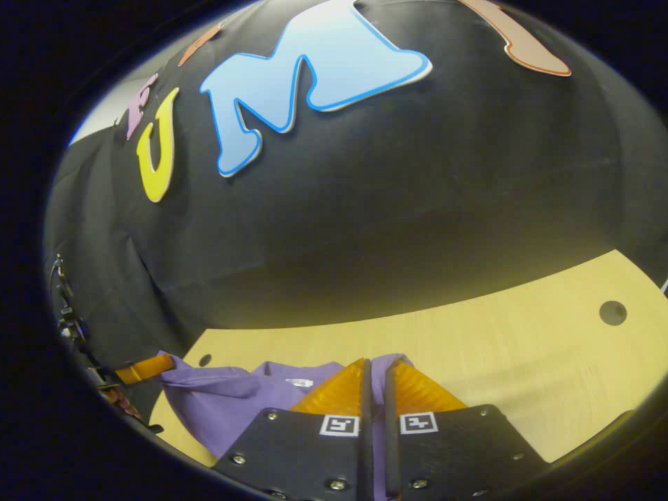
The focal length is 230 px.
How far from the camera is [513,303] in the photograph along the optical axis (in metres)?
0.243

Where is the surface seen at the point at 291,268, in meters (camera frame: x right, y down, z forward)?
(-0.073, 0.035, 0.374)

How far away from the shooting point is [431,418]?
54 mm

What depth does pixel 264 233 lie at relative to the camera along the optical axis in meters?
0.357

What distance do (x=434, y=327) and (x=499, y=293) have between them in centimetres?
12.3

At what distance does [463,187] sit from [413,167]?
0.219ft

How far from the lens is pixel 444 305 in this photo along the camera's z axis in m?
0.317

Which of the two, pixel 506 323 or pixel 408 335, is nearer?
pixel 506 323

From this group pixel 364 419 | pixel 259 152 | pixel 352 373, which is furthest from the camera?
pixel 259 152

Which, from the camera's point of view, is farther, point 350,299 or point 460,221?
point 350,299

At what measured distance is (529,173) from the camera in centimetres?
18.6

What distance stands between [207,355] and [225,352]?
83 mm

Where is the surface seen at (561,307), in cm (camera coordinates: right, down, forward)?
(31.1, 9.0, 17.7)

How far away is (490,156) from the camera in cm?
19.5

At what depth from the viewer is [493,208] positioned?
0.225 meters

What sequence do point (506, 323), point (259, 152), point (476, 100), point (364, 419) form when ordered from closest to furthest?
1. point (364, 419)
2. point (476, 100)
3. point (506, 323)
4. point (259, 152)

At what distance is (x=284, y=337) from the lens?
43.7cm

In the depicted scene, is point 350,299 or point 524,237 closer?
point 524,237

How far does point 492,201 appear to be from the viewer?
0.222 metres

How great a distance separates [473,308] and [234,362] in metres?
0.504

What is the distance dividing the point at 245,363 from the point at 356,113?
0.536 m

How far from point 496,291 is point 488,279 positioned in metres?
0.034

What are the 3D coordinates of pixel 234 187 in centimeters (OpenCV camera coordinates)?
(-17.4, -12.0, 34.2)
